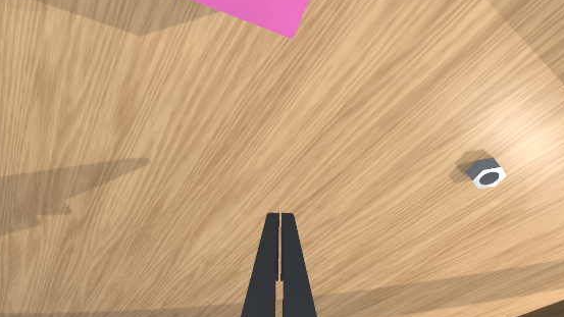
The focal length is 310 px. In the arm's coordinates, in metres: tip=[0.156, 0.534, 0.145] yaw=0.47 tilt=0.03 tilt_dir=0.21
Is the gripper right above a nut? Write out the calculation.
Nut: pixel (483, 168)
Spot straight below the gripper: (278, 122)
Gap right in the image ≈ 0.140 m
Gap up in the image ≈ -0.032 m
Image right, in the arm's axes = (cos(yaw), sin(yaw)) = (cos(0.47), sin(0.47)) = (0.892, 0.453)
Image up, in the arm's axes = (-sin(yaw), cos(yaw)) = (-0.453, 0.892)
Move = gap right × image right + gap up × image up = 0.140 × (0.892, 0.453) + (-0.032) × (-0.453, 0.892) = (0.139, 0.035) m
New position = tip + move = (0.156, 0.534) + (0.139, 0.035) = (0.295, 0.569) m
Distance to move = √(0.139² + 0.035²) = 0.143 m
Lined up (within 0.02 m)? 0.143 ≥ 0.02, so no
